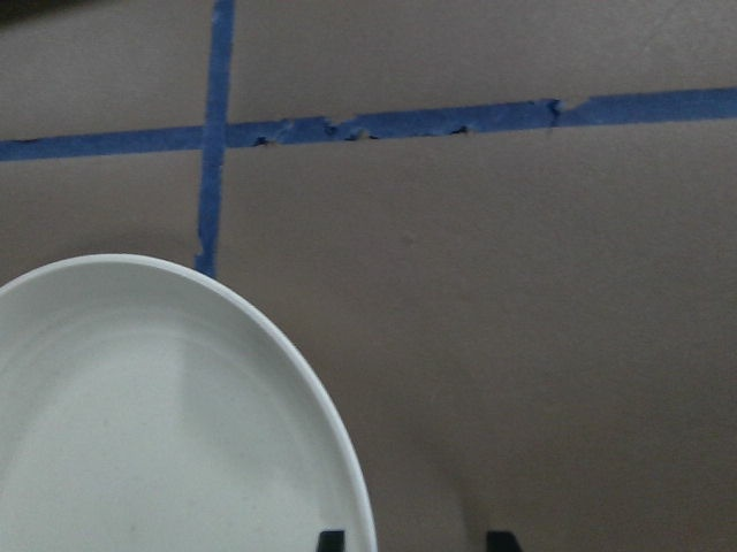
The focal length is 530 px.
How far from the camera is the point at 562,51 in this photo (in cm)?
17.7

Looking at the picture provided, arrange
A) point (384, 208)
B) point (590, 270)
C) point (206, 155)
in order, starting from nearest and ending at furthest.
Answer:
point (590, 270) → point (384, 208) → point (206, 155)

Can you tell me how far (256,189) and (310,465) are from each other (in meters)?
0.102

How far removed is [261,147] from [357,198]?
4.4cm

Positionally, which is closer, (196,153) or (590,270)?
(590,270)

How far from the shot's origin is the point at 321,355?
18.9 cm

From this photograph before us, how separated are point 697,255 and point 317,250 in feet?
0.402

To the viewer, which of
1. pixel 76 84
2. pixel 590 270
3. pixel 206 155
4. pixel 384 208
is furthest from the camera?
pixel 76 84

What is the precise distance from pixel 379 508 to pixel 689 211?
13.7cm

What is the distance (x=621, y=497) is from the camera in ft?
0.523

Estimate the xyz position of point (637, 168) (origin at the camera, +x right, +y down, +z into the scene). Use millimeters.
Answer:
(84, -33, 167)

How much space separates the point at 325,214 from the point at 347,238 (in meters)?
0.013

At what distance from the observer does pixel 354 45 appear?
19.7 cm

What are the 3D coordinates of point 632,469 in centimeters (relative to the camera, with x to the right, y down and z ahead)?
(7.9, 5.9, 15.9)

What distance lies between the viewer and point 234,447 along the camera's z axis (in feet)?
0.628

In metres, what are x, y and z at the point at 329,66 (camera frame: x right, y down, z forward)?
(-0.015, -0.078, 0.199)

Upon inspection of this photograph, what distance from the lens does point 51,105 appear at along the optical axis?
0.234m

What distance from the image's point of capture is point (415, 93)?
0.189 m

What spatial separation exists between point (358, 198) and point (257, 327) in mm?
58

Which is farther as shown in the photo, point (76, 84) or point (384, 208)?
point (76, 84)

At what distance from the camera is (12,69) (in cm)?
24.3

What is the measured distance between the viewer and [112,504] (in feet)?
0.667

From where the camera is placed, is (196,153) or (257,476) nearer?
(257,476)
